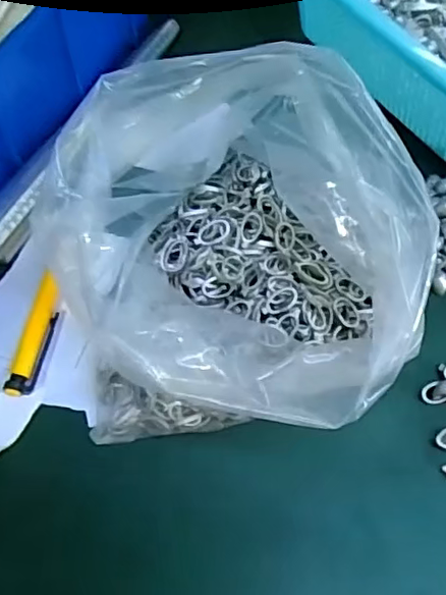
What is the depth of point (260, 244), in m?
0.201
